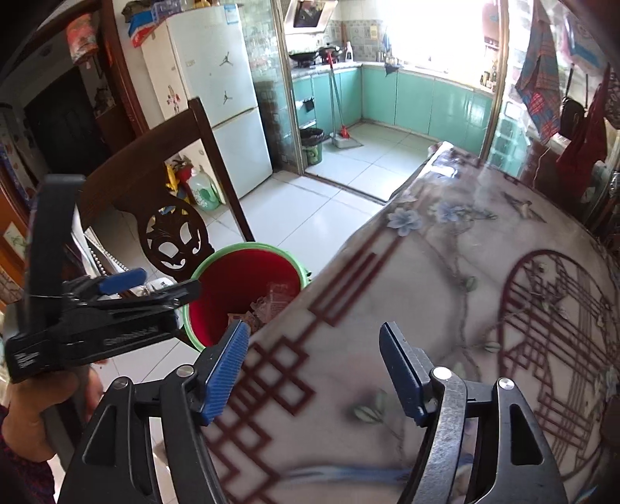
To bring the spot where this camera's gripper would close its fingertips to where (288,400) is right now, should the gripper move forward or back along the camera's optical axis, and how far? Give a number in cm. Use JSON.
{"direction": "forward", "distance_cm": 9.7}

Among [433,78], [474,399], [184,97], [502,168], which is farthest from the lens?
[433,78]

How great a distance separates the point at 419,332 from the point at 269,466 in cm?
22.9

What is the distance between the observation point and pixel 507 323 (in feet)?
0.78

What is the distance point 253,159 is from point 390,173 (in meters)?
1.06

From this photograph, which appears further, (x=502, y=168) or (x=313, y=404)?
(x=502, y=168)

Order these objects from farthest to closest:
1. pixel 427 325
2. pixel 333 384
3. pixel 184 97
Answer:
pixel 184 97
pixel 427 325
pixel 333 384

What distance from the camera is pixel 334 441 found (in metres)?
0.19

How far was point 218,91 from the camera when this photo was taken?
1113mm

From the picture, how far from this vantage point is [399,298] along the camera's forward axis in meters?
0.29

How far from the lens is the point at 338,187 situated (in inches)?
66.14

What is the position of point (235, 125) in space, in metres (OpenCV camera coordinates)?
(-0.500, -0.911, 1.350)

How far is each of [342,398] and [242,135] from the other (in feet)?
5.45

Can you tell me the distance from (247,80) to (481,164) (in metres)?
1.48

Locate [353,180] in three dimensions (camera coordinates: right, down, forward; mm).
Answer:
(322, -615, 1718)

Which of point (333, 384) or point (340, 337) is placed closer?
point (333, 384)

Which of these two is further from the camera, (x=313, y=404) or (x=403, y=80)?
(x=403, y=80)

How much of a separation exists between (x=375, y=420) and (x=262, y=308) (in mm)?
364

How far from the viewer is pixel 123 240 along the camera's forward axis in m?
1.63

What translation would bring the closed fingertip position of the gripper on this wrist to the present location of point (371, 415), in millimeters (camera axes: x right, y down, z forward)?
(62, 123, 77)

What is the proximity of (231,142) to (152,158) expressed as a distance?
1.20 meters

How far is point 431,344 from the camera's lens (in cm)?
24.4

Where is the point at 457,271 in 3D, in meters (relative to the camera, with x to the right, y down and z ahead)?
(0.211, 0.015, 0.299)

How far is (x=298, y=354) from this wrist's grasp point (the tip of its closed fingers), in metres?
0.15

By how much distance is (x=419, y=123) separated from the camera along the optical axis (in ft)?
6.83

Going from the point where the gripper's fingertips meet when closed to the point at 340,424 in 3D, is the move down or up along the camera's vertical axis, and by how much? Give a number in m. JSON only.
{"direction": "down", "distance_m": 0.131}

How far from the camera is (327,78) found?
65.87 inches
